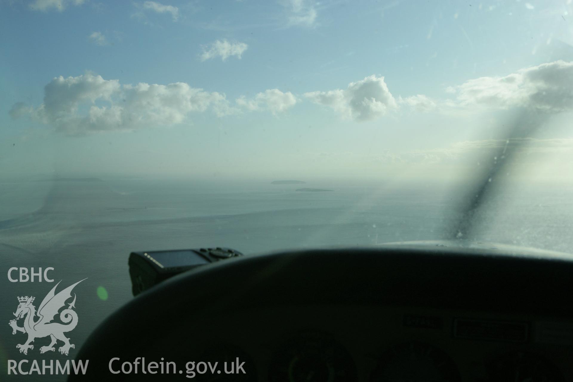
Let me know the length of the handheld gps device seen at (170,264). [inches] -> About 5.3 inches.
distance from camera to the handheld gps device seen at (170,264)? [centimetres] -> Its depth is about 58.1 centimetres.
